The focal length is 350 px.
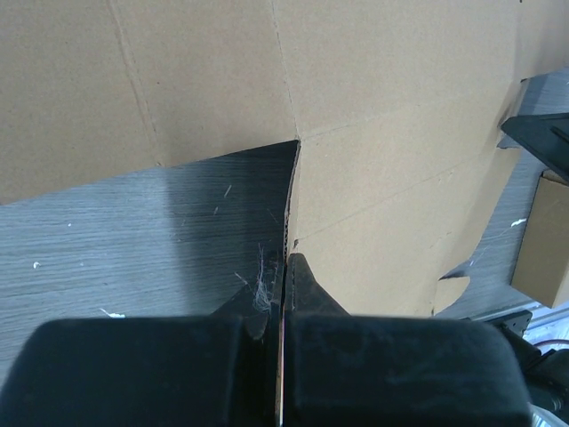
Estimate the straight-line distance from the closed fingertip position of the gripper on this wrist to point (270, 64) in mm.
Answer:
121

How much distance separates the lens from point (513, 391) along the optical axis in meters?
0.030

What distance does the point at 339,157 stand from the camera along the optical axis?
0.245 m

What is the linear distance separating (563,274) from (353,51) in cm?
43.9

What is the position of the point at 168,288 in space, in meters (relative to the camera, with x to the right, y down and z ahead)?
(-0.092, 0.058, 0.274)

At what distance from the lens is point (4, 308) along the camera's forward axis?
227 mm

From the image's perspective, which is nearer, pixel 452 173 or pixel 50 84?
pixel 50 84

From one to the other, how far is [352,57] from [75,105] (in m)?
0.168

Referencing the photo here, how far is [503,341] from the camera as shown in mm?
33

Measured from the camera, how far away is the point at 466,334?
3.3cm

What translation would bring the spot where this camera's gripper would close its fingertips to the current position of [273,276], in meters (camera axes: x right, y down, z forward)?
(-0.001, 0.003, -0.037)

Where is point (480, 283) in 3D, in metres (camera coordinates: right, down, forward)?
(0.277, 0.097, 0.489)

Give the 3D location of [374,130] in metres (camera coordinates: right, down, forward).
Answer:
(0.065, -0.062, 0.252)

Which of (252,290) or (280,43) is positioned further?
(280,43)

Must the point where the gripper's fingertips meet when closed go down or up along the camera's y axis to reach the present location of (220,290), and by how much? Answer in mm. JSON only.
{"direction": "down", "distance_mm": 47}

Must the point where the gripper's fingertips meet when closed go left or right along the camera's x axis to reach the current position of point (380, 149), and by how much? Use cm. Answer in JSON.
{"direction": "right", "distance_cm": 7.4}

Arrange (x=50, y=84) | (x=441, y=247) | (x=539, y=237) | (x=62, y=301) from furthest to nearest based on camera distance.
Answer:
(x=539, y=237) > (x=441, y=247) > (x=62, y=301) > (x=50, y=84)

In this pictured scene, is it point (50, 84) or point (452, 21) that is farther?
point (452, 21)

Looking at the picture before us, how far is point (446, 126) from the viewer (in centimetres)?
28.7

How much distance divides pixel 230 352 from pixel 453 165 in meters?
0.324

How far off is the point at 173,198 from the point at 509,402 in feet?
0.796

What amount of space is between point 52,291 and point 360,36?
10.60 inches

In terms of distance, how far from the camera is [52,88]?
174 mm

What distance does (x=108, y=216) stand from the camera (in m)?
0.234

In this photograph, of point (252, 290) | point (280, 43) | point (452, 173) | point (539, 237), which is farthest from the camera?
point (539, 237)

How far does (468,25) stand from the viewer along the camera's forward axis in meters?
0.262

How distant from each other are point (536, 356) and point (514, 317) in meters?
0.081
